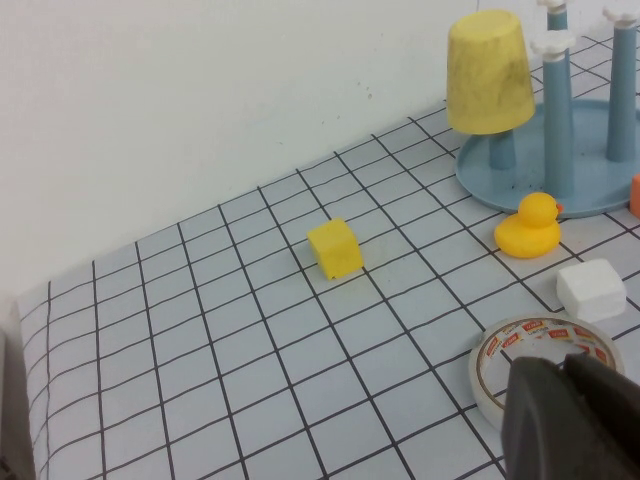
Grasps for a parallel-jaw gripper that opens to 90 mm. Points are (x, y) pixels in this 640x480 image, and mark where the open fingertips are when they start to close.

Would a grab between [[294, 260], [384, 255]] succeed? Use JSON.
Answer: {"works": true}

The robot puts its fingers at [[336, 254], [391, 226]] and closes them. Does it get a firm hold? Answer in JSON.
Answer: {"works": false, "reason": "finger_hits_object"}

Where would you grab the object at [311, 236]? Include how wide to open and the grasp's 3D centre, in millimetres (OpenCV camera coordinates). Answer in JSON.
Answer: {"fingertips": [[308, 271], [366, 245]], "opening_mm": 58, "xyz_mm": [14, 10, 540]}

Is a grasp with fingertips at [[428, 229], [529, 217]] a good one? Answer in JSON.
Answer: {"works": false, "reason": "finger_hits_object"}

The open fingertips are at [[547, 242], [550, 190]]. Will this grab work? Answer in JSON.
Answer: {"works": false, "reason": "blocked"}

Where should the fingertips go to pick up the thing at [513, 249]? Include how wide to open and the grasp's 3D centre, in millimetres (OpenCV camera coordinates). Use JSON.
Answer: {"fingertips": [[482, 247], [572, 219]], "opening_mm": 75, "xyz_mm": [166, -10, 493]}

